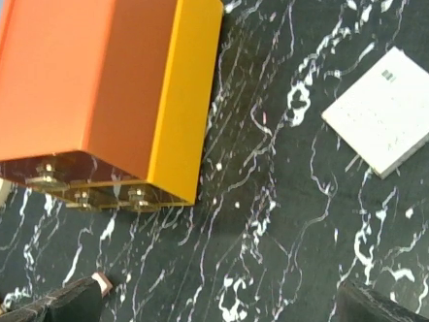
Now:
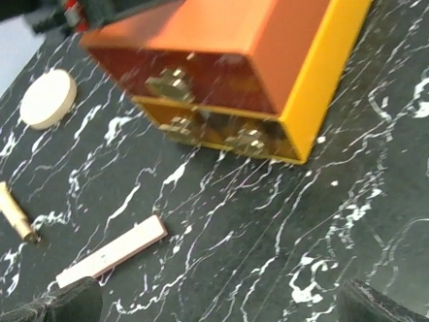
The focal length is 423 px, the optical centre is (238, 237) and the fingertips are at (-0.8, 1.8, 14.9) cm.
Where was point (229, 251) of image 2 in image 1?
[165, 289]
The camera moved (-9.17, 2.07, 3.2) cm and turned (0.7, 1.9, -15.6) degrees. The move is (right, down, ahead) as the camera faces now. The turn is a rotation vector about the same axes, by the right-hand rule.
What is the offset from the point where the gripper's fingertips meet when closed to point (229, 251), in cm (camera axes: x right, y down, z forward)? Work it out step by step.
Match in image 1: (165, 289)
Lens distortion: small
With the camera's turn undone = (165, 289) rotated by (-0.7, -1.9, 15.6) degrees = (138, 271)
Disparity in x = 138 − 229 = -91 px
Pixels from centre = 138 − 238 = -100 px
Depth = (focal length × move right − pixels from centre × move ahead) ÷ disparity = (423 × (-9.17) − (-100) × 3.2) ÷ (-91) = (-3878.91 − (-320)) ÷ (-91) = -3558.91 ÷ (-91) = 39.1 cm
Right of the camera = (x − centre x) × depth ÷ focal length = (229 − 238) × 39.1 ÷ 423 = -0.8 cm
Down from the camera = (y − centre y) × depth ÷ focal length = (251 − 237) × 39.1 ÷ 423 = 1.3 cm
From the fingertips = (right, down, depth) − fingertips = (-0.8, 1.3, 39.1) − (-0.8, 1.8, 14.9) = (0.0, -0.5, 24.2) cm
Between the fingers? no
